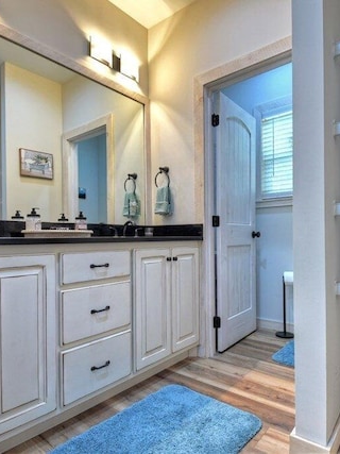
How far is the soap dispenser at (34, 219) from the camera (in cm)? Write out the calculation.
Edge pixels: (33, 207), (33, 230)
Physical size ≈ 13.8 cm
Size in the image = 230 − 207 = 23 px
Focal length ≈ 300 px
Depth = focal length × physical size / size in the image = 300 × 13.8 / 23 = 180.0 cm
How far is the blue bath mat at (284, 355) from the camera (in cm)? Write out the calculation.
Edge pixels: (289, 340), (289, 367)
Physical size ≈ 19.5 cm
Size in the image = 367 − 340 = 27 px
Depth = focal length × physical size / size in the image = 300 × 19.5 / 27 = 216.7 cm
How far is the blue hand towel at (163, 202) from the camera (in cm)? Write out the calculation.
Edge pixels: (163, 185), (163, 215)
Physical size ≈ 24.0 cm
Size in the image = 215 − 185 = 30 px
Depth = focal length × physical size / size in the image = 300 × 24.0 / 30 = 240.0 cm
